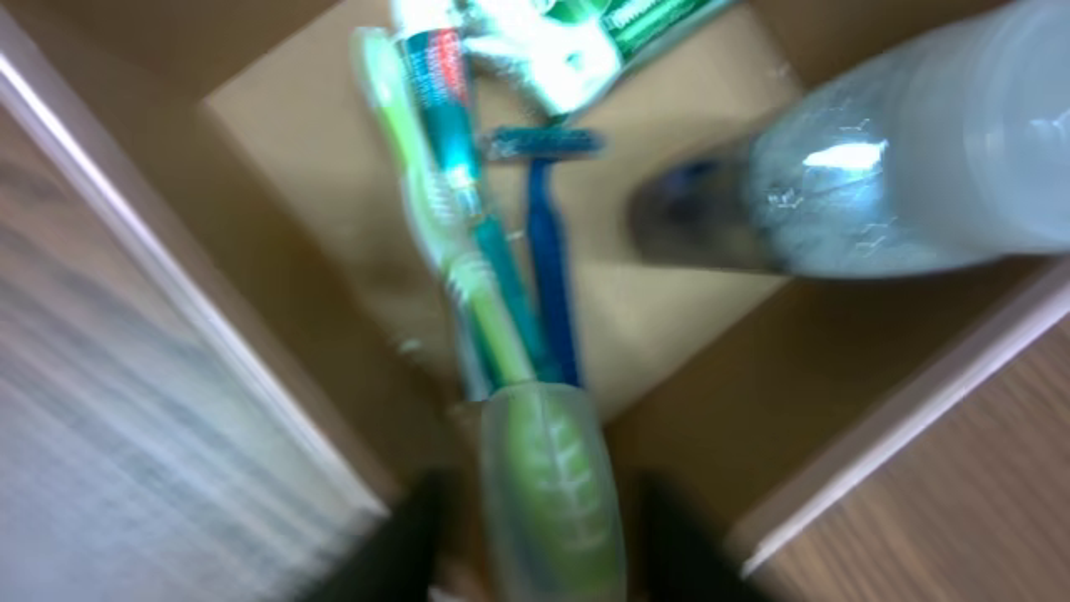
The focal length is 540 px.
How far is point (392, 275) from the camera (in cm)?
20.0
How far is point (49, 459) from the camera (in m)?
0.191
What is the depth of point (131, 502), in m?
0.194
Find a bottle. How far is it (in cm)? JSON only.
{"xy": [900, 181], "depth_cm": 10.6}
